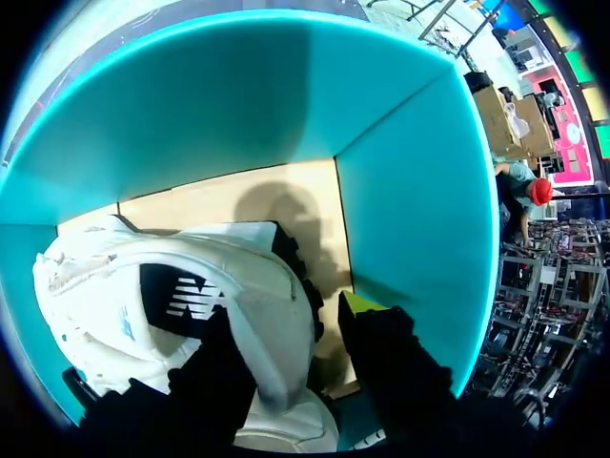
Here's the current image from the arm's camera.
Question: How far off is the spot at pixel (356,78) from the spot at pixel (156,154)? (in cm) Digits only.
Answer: 9.8

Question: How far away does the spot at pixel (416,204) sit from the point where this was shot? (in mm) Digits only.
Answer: 89

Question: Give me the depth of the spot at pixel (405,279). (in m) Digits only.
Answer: 0.105

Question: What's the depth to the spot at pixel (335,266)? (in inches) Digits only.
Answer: 7.0

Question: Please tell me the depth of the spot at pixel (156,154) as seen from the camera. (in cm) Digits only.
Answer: 7.7

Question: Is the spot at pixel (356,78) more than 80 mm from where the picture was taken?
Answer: No.

